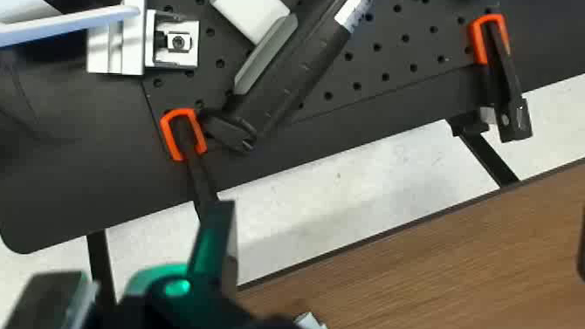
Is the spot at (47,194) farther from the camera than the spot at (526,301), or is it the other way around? the spot at (526,301)
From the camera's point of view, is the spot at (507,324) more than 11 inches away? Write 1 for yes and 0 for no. 1
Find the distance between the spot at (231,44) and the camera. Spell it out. twenty inches
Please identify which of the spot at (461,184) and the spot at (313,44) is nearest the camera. the spot at (313,44)
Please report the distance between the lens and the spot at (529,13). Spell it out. twenty-two inches
